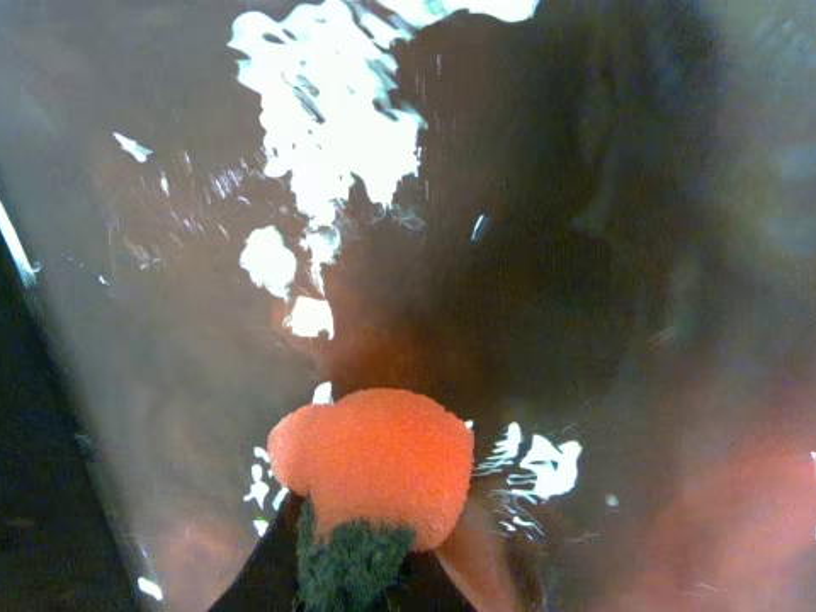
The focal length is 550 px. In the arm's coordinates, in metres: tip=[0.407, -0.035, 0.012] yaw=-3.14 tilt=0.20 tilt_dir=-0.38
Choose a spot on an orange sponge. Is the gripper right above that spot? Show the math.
Orange sponge: at (402, 483)
Where the gripper would land: (353, 462)
Gap right in the image ≈ 0.011 m
Gap up in the image ≈ 0.017 m, after correcting for the viewing angle (in raw pixels, the point is below the landing spot)
Image right, in the arm's axes = (cos(yaw), sin(yaw)) = (cos(-3.14), sin(-3.14)) = (-1.000, -0.002)
Image up, in the arm's axes = (-sin(yaw), cos(yaw)) = (0.002, -1.000)
Move = gap right · image right + gap up · image up = 0.011 · (-1.000, -0.002) + 0.017 · (0.002, -1.000) = (-0.011, -0.017) m
New position = tip + move = (0.407, -0.035) + (-0.011, -0.017) = (0.396, -0.052) m
Length of the move = √((-0.011)² + (-0.017)²) = 0.02025 m
Lined up (within 0.02 m)? 0.02025 ≥ 0.02, so no
